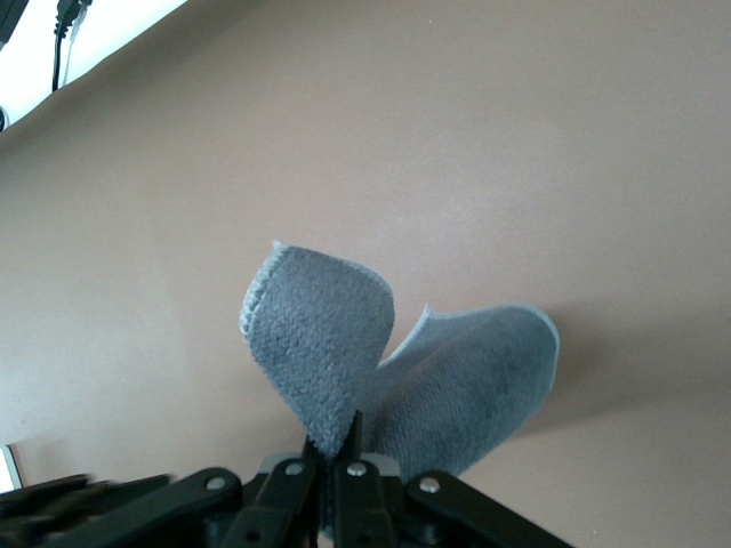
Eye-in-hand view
Give me the range from the camera to the surface at column 213, row 514. A rough figure will do.
around 10 centimetres

Find the depth of the surface at column 580, row 316. A rough figure will do.
around 37 centimetres

how far is the surface at column 279, row 202 from the surface at column 580, row 316 in real life
A rough figure will do.
around 31 centimetres

The surface at column 279, row 202 closer than the surface at column 462, row 163? Answer yes or no.
no

Need to know if the surface at column 466, row 200 is further from the camera than the surface at column 75, row 239. Answer yes or no.
no

Estimate how far from the lens the surface at column 260, row 226 is. A rough figure will do.
around 48 centimetres

